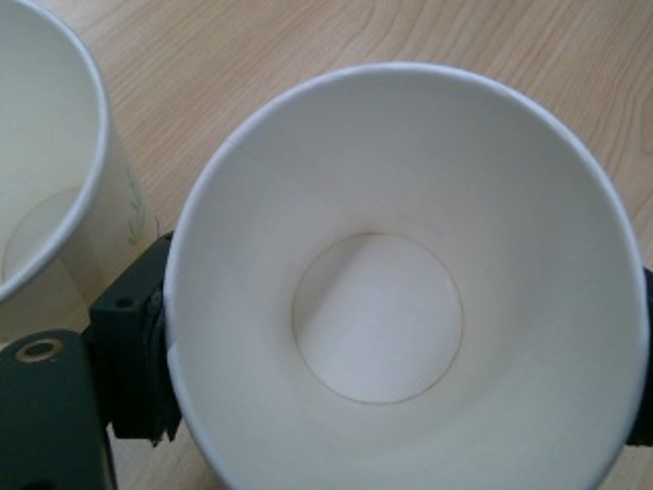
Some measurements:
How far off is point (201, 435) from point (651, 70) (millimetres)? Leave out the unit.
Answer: 233
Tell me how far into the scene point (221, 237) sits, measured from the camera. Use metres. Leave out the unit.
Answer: 0.083
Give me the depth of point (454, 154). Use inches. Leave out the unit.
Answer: 3.6
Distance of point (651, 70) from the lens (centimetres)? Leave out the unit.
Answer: 19.4
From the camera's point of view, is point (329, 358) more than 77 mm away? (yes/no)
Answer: yes
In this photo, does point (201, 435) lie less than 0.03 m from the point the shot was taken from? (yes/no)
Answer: no
